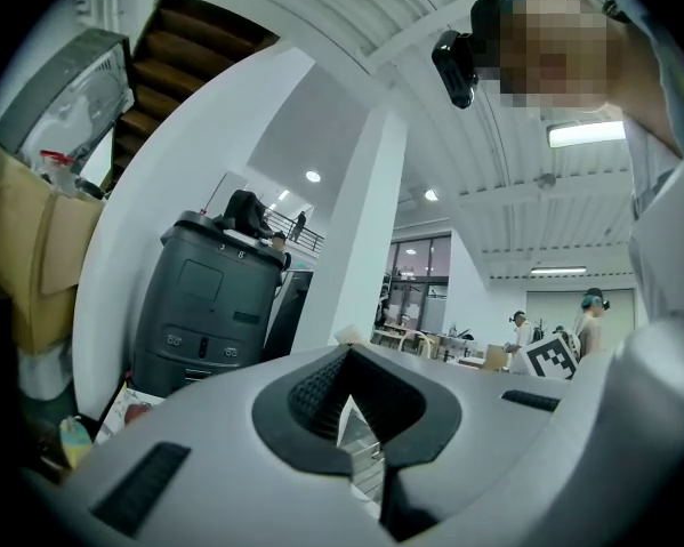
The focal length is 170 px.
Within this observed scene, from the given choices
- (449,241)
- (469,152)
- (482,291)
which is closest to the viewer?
(469,152)

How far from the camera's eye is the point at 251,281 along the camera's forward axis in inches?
27.52

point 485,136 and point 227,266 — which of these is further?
point 485,136

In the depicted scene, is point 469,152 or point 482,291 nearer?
point 469,152

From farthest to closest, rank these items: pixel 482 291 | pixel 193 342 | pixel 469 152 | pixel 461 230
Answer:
pixel 482 291 > pixel 461 230 > pixel 469 152 > pixel 193 342

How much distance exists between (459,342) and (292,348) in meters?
4.690

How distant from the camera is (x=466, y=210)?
6.623ft

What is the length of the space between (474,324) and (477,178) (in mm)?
4215

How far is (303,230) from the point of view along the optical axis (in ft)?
21.044

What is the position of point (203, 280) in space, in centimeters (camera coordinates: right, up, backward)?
(-53.0, -3.3, -56.5)

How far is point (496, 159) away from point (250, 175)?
6659 millimetres

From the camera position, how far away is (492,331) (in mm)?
3678

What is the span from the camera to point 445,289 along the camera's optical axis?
517.9 cm

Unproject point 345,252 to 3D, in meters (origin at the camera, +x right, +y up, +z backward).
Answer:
(0.013, 0.077, -0.640)

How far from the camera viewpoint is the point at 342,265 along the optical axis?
2.074ft

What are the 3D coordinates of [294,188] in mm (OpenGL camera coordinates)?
(-1817, 3150, -5909)

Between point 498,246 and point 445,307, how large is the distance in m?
2.727

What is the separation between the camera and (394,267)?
6.971 metres

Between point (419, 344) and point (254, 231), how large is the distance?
5.343 metres

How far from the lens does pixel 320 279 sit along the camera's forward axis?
0.719 meters

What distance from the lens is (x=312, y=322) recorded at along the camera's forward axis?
0.660 meters

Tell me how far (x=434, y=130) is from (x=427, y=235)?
5350mm

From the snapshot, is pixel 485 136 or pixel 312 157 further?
pixel 312 157
